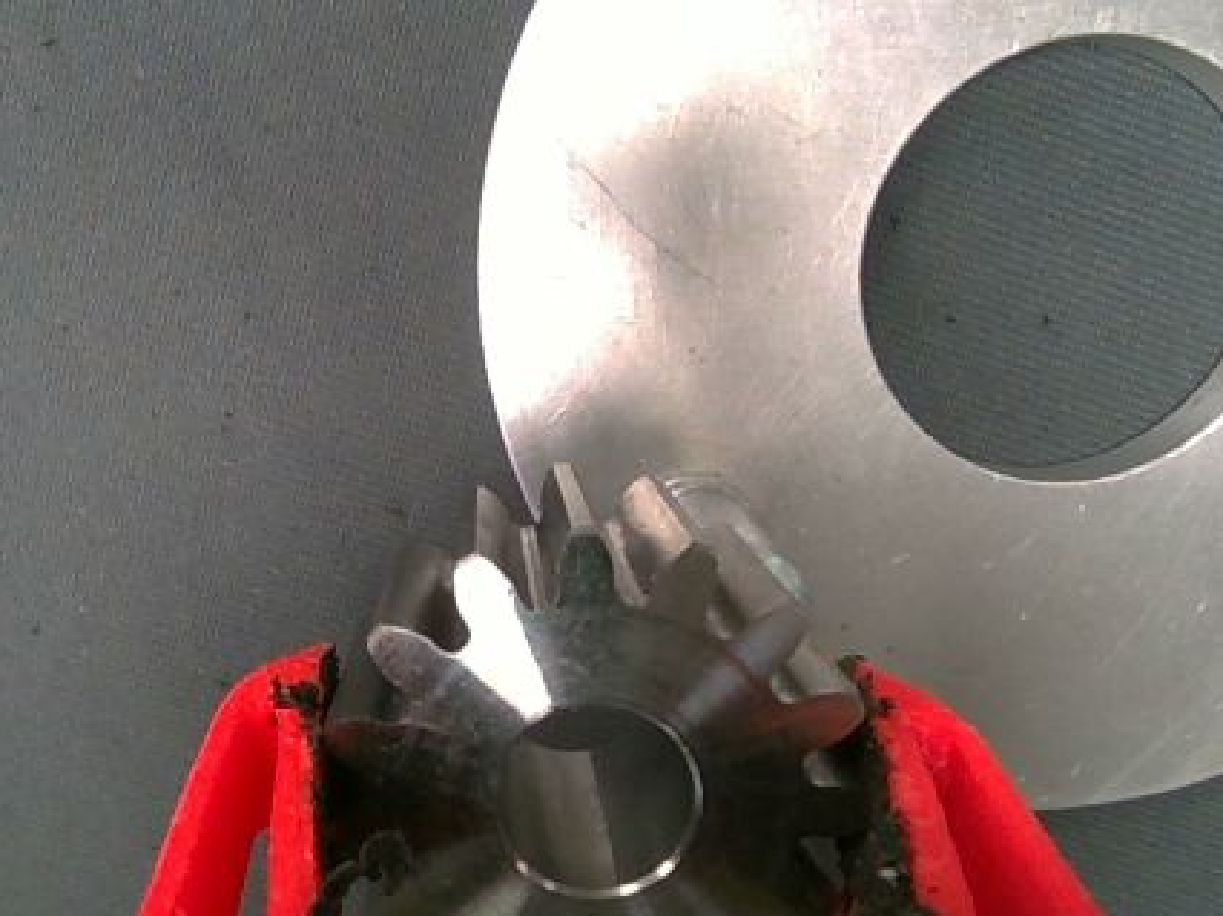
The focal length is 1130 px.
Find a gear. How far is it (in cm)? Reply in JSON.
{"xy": [601, 716], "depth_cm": 8.1}
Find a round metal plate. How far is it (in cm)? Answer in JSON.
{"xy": [759, 10], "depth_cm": 12.8}
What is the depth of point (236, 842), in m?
0.08
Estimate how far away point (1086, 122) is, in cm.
13.5
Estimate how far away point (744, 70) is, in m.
0.13
